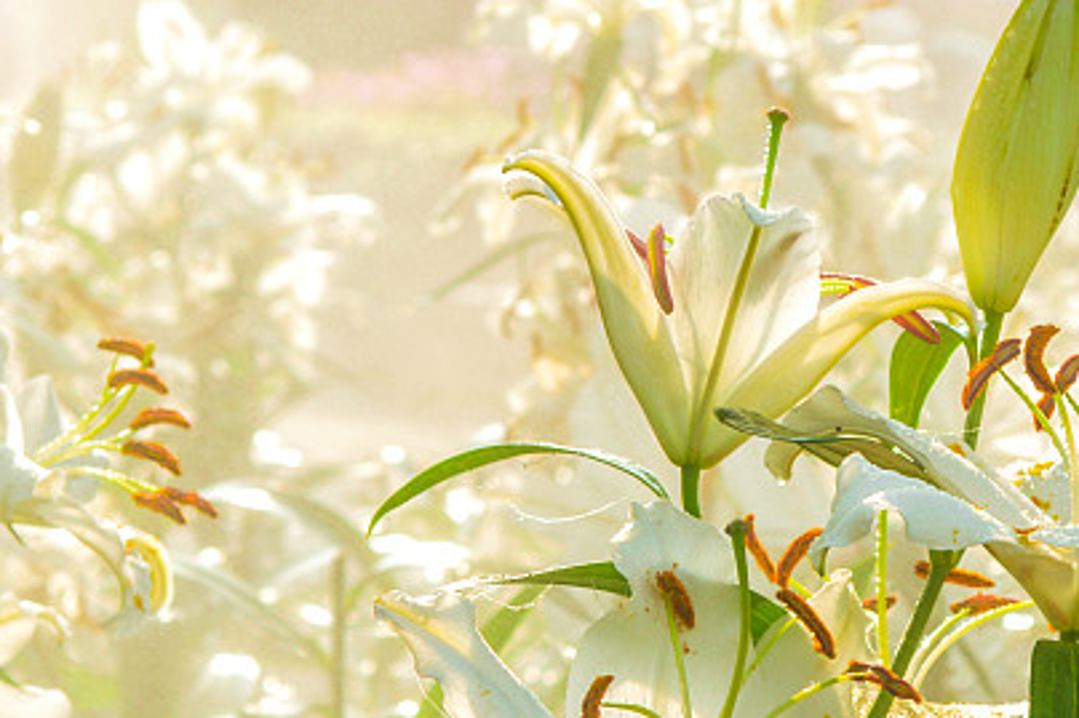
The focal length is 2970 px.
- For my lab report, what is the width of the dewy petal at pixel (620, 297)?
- Just about 4.3 cm.
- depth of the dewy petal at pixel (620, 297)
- 90.7 cm or so.
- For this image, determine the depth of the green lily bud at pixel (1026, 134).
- Roughly 90.6 cm.
